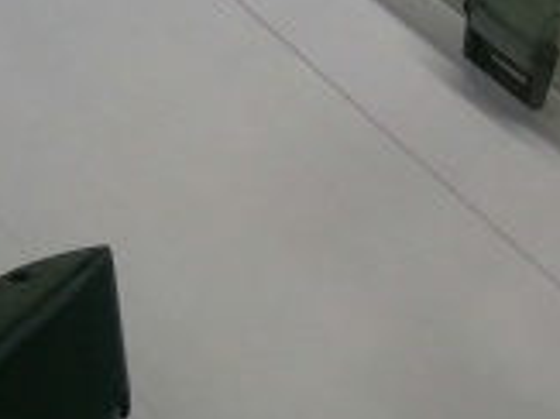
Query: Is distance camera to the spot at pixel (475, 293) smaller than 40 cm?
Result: yep
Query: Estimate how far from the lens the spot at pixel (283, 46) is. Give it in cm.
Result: 22.2 cm
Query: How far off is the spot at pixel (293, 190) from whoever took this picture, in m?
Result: 0.202 m
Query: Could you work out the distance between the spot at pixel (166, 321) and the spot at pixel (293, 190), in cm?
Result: 4.7 cm
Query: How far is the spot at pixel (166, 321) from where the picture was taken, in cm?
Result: 19.6 cm
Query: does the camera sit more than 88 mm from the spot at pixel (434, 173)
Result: yep
